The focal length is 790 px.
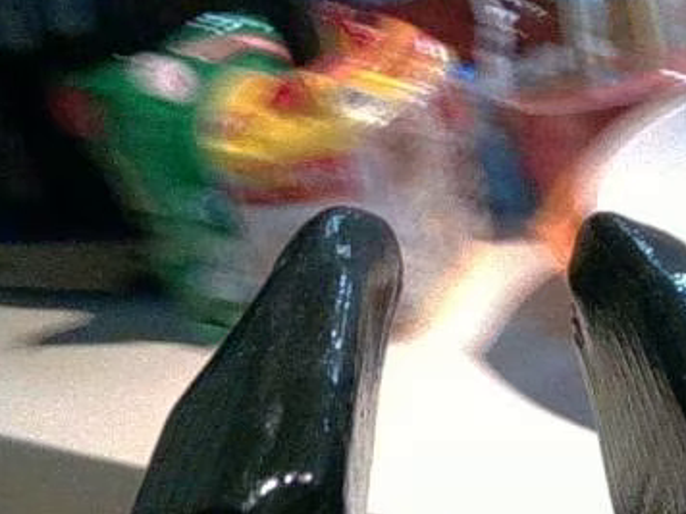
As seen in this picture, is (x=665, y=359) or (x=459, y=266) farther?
(x=459, y=266)

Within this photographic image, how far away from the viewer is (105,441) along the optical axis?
406mm

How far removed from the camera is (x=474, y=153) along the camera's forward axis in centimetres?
47.8

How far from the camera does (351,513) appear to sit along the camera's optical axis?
6.9 centimetres

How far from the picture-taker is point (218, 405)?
0.07 meters

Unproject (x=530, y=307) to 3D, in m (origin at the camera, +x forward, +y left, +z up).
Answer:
(0.405, -0.098, -0.026)

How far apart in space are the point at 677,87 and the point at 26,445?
1.315 feet

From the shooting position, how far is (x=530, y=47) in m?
0.53

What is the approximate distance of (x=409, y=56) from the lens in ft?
1.48

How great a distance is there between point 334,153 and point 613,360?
0.30m

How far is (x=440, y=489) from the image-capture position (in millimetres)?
296

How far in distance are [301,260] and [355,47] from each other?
1.336ft

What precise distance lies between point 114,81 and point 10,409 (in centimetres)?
19.6

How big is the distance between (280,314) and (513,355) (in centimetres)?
30.3

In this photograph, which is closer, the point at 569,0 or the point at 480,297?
the point at 480,297

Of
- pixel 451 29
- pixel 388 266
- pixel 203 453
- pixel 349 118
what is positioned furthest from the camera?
pixel 451 29

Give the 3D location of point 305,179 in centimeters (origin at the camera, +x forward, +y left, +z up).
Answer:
(38.9, 1.8, 3.8)

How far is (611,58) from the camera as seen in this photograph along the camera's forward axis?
1.716 ft

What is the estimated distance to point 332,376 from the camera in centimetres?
6.9

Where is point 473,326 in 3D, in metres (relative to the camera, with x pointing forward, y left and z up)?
(0.401, -0.067, -0.035)

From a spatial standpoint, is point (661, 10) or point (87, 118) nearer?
point (87, 118)

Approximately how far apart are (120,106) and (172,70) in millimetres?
34

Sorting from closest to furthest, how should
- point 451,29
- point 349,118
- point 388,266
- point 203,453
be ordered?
point 203,453 → point 388,266 → point 349,118 → point 451,29
